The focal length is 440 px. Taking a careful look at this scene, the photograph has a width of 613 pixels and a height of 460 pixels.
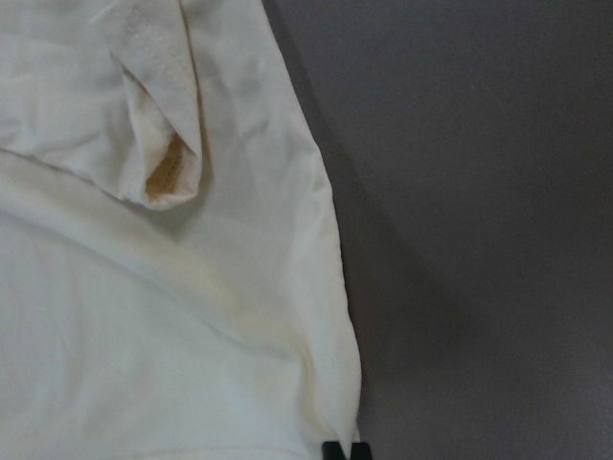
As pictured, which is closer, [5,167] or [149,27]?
[149,27]

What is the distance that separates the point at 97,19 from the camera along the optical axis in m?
0.18

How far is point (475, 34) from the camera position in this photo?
0.17m

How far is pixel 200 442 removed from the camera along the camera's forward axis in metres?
0.22

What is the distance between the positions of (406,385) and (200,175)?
12.6 cm

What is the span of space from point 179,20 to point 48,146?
0.08m

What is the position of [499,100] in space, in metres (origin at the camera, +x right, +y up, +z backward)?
(0.073, 0.049, -0.168)

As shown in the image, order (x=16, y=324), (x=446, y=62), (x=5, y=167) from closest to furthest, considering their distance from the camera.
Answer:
(x=446, y=62) < (x=5, y=167) < (x=16, y=324)

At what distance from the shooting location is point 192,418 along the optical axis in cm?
21.6

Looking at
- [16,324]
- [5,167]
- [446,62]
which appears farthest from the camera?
[16,324]

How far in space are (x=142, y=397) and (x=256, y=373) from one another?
6.4 cm

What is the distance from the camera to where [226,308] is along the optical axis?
0.654 ft

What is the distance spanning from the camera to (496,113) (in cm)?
16.9

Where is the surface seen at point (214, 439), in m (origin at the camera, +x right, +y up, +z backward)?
(-0.045, -0.102, -0.214)

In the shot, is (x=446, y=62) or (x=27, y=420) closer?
(x=446, y=62)

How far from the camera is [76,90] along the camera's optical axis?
0.20 m

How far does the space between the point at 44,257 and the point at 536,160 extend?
229mm

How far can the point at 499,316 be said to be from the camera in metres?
0.18

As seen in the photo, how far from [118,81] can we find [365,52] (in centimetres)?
10.8

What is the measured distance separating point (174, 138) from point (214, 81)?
0.03 meters

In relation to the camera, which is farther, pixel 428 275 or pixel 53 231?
pixel 53 231

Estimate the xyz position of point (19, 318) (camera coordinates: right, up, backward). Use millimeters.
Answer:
(-151, -47, -232)

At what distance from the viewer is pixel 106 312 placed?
21.9cm
